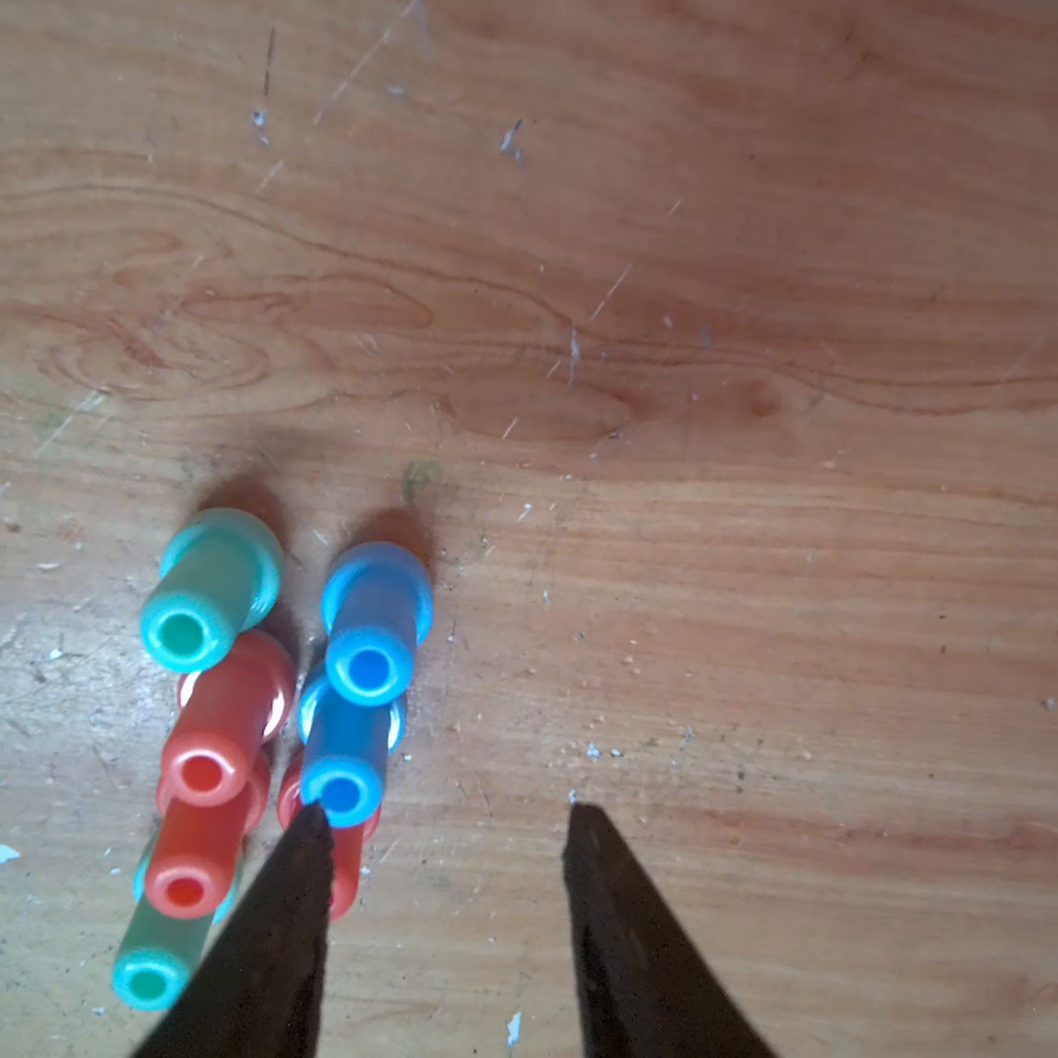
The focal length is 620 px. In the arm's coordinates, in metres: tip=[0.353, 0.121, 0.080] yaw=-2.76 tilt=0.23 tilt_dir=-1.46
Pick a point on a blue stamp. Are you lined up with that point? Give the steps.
Blue stamp: pixel (351, 756)
Going straight down, the gripper lands at: (441, 640)
Gap right in the picture ≈ -0.020 m
Gap up in the picture ≈ -0.007 m
Picture right, in the arm's axes = (cos(yaw), sin(yaw)) = (cos(-2.76), sin(-2.76)) = (-0.928, -0.372)
Picture up, in the arm's axes = (-sin(yaw), cos(yaw)) = (0.372, -0.928)
Move = gap right × picture right + gap up × picture up = -0.020 × (-0.928, -0.372) + (-0.007) × (0.372, -0.928) = (0.016, 0.014) m
Goal = tip + move = (0.353, 0.121) + (0.016, 0.014) = (0.369, 0.135) m
Length of the move = √(0.016² + 0.014²) = 0.021 m
Lined up (within 0.02 m)? 0.021 ≥ 0.02, so no
